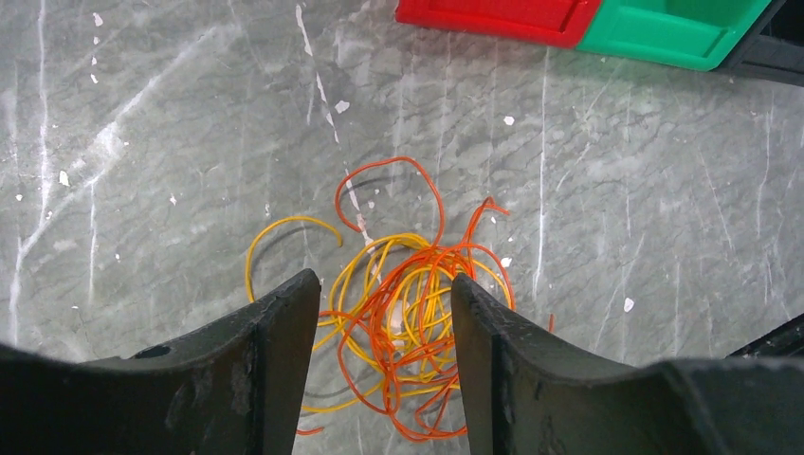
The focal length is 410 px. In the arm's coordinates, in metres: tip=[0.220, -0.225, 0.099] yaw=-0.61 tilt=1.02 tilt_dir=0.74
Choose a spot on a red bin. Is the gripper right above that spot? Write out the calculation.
Red bin: at (551, 23)
Spot straight below the gripper: (341, 275)
Error right in the picture ≈ 0.117 m
Error up in the picture ≈ 0.152 m
Picture right, in the arm's axes = (cos(yaw), sin(yaw)) = (cos(-0.61), sin(-0.61)) = (0.820, -0.573)
Picture up, in the arm's axes = (-sin(yaw), cos(yaw)) = (0.573, 0.820)
Move = error right · picture right + error up · picture up = 0.117 · (0.820, -0.573) + 0.152 · (0.573, 0.820) = (0.183, 0.058) m
Target = tip + move = (0.220, -0.225) + (0.183, 0.058) = (0.403, -0.167) m
Distance to move = √(0.183² + 0.058²) = 0.192 m
Lined up (within 0.02 m)? 0.192 ≥ 0.02, so no
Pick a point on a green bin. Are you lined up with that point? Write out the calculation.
Green bin: at (682, 33)
Spot straight below the gripper: (341, 275)
Error right in the picture ≈ 0.215 m
Error up in the picture ≈ 0.160 m
Picture right, in the arm's axes = (cos(yaw), sin(yaw)) = (cos(-0.61), sin(-0.61)) = (0.820, -0.573)
Picture up, in the arm's axes = (-sin(yaw), cos(yaw)) = (0.573, 0.820)
Move = error right · picture right + error up · picture up = 0.215 · (0.820, -0.573) + 0.160 · (0.573, 0.820) = (0.268, 0.008) m
Target = tip + move = (0.220, -0.225) + (0.268, 0.008) = (0.488, -0.217) m
Distance to move = √(0.268² + 0.008²) = 0.268 m
Lined up (within 0.02 m)? 0.268 ≥ 0.02, so no
